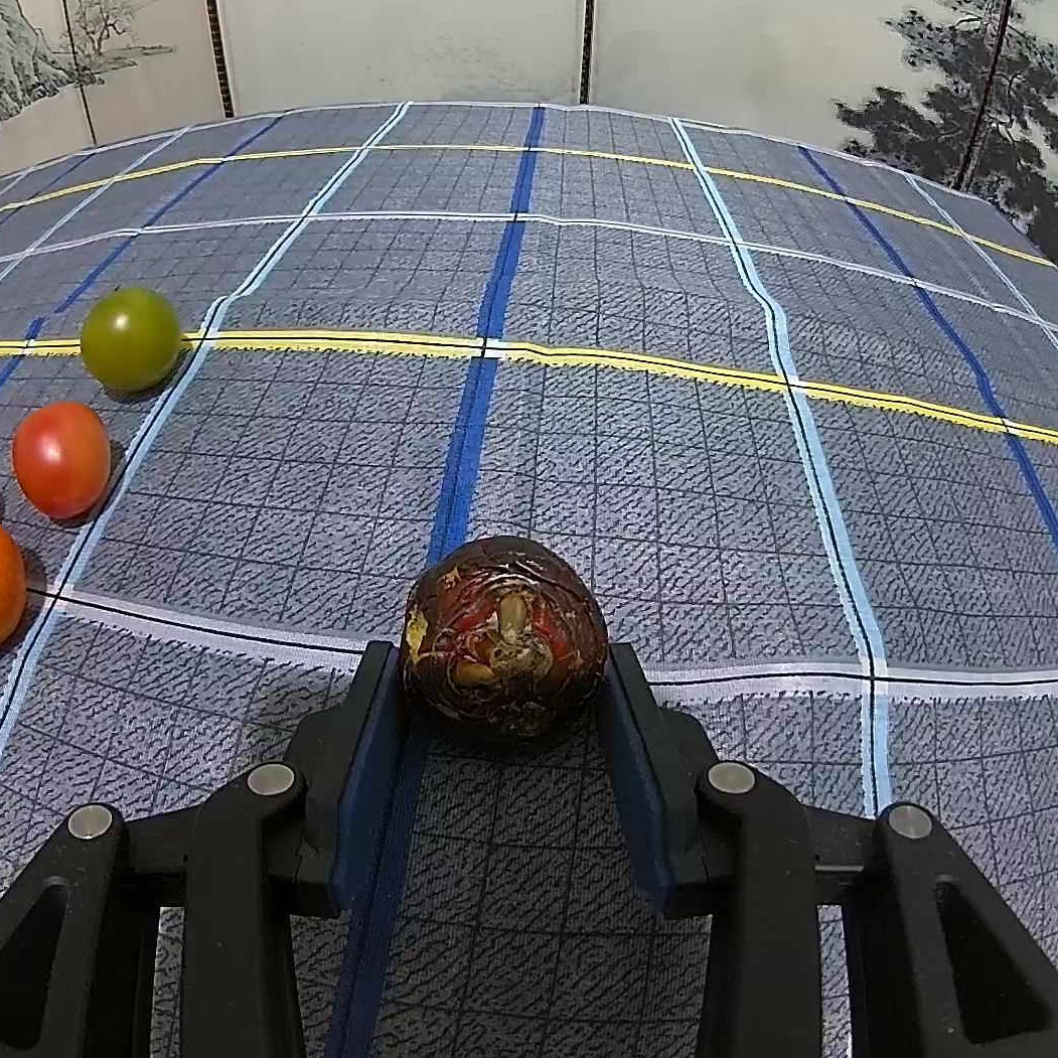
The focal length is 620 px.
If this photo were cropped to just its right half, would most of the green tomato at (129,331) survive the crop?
no

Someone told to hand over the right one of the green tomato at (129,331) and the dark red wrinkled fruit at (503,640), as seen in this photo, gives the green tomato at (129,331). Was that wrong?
yes

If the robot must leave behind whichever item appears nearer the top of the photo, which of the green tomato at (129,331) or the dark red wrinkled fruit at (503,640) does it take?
the dark red wrinkled fruit

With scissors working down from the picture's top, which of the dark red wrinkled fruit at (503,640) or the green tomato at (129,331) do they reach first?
the green tomato

